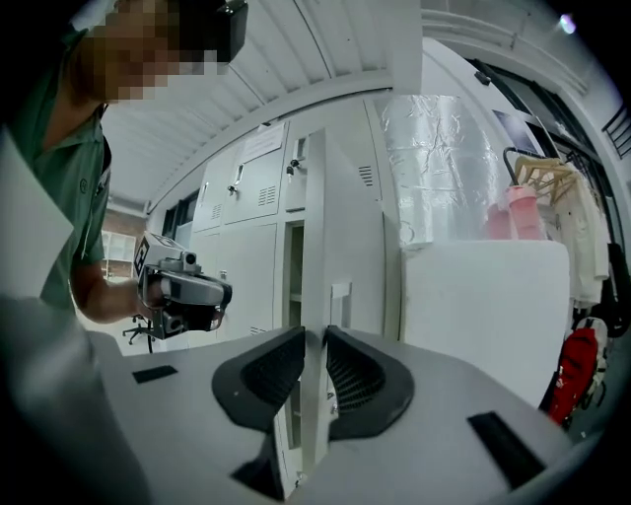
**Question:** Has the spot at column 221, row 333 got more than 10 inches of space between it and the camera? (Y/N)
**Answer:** Y.

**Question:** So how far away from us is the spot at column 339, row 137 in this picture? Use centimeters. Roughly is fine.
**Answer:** Estimated at 38 centimeters.

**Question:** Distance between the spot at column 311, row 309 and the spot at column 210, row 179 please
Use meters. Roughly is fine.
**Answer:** My estimate is 0.88 meters.

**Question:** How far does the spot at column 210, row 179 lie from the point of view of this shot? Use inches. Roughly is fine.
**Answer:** Roughly 25 inches.

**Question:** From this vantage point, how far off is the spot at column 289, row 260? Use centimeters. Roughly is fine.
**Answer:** The spot at column 289, row 260 sits about 41 centimeters away.

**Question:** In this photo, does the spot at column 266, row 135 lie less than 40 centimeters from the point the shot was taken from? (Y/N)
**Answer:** N.

